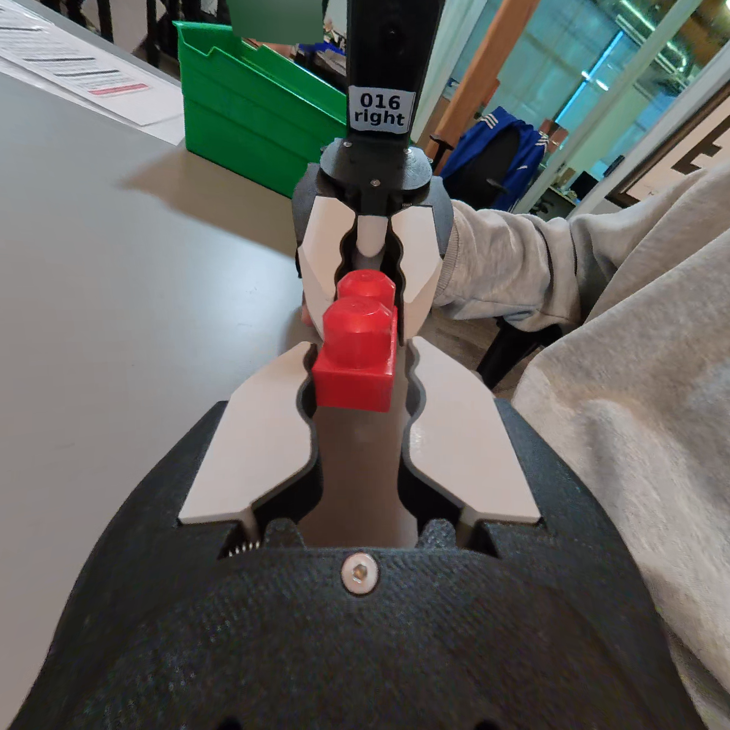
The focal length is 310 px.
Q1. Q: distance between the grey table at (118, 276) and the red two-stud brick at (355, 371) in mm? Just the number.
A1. 192

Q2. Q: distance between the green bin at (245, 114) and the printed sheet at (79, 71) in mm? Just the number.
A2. 223

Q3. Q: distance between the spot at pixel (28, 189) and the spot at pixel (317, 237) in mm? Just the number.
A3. 218

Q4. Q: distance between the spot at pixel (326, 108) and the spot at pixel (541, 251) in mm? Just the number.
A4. 395

